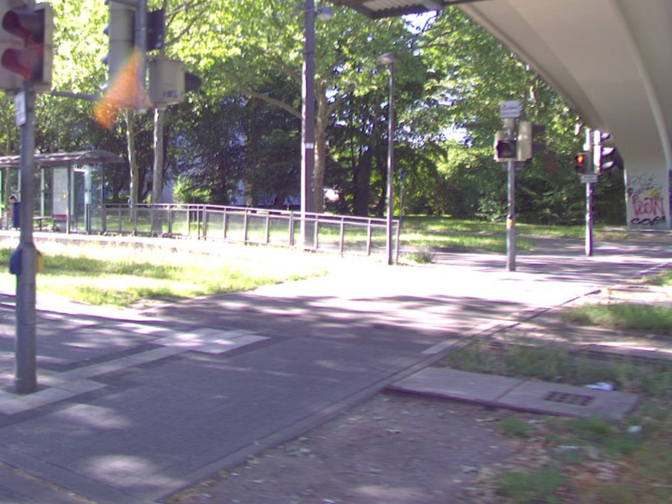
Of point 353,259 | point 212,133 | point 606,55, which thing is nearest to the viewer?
point 353,259

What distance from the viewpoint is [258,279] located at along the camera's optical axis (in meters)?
11.7

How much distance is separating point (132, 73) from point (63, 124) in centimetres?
4406

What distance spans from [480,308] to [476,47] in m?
20.1

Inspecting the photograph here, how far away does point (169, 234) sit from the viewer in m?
19.7

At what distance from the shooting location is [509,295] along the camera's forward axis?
11013 mm

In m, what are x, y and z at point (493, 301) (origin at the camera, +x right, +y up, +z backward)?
(2.00, -0.61, -10.04)

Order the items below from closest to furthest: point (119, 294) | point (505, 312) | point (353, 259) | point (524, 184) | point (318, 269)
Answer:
1. point (505, 312)
2. point (119, 294)
3. point (318, 269)
4. point (353, 259)
5. point (524, 184)

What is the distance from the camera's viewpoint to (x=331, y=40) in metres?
24.8

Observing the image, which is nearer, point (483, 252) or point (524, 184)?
point (483, 252)

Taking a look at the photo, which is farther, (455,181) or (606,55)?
(455,181)

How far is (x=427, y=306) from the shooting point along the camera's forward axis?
9589 mm

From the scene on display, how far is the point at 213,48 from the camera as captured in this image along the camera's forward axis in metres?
24.0

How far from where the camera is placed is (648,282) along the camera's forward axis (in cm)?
1383

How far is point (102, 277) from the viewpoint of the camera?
457 inches

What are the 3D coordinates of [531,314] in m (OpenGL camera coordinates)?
(2.26, -0.70, -9.22)

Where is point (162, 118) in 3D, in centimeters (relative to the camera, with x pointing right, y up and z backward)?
(-516, 382, -2043)

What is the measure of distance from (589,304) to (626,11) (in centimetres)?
882

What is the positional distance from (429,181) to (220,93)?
1765 centimetres

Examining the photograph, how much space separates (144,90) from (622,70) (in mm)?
17892

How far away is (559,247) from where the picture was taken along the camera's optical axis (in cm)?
2630

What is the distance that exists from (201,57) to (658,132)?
17200 mm

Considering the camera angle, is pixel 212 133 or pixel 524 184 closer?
pixel 524 184
